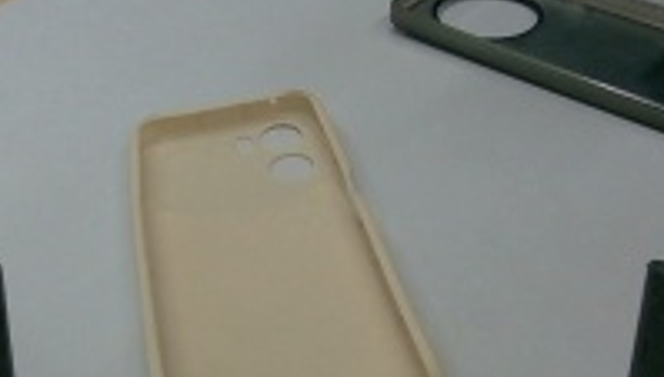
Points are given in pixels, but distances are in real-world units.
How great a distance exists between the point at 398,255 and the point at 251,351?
6.5cm

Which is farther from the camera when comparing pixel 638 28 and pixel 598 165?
pixel 638 28

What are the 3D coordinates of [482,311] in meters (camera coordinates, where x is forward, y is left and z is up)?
(0.236, -0.047, -0.040)

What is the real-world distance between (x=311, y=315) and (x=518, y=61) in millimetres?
171

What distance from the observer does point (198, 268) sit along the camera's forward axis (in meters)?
0.25

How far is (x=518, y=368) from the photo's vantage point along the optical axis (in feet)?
0.71

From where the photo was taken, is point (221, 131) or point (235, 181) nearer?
point (235, 181)

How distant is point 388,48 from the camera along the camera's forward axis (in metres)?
0.37

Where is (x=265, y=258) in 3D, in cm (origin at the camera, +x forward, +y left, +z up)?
(25.5, 2.4, -2.5)

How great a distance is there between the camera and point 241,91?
0.34 meters

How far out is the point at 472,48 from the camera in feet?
1.16

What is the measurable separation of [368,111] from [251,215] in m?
0.08

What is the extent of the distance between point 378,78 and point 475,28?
6.6 cm

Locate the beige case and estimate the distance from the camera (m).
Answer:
(281, 281), 0.246 m

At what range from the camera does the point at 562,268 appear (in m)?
0.25

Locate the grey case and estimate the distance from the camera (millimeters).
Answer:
(598, 45), 354 millimeters

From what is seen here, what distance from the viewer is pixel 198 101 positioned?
337 millimetres

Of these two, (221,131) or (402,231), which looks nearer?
(402,231)

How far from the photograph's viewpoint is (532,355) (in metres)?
0.22
